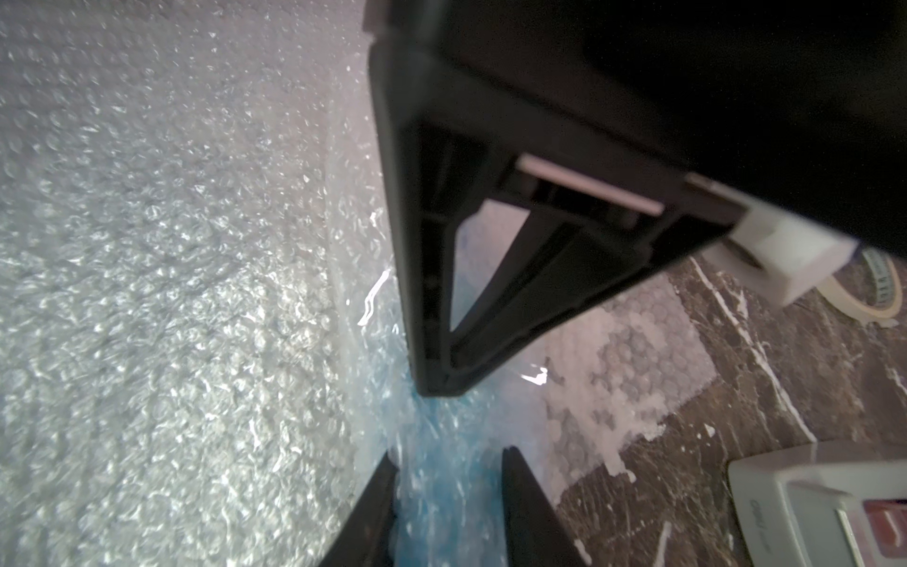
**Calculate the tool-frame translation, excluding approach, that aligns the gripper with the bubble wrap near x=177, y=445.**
Left by 109 millimeters / down by 22 millimeters.

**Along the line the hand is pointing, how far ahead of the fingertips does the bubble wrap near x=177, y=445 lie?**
~22 millimeters.

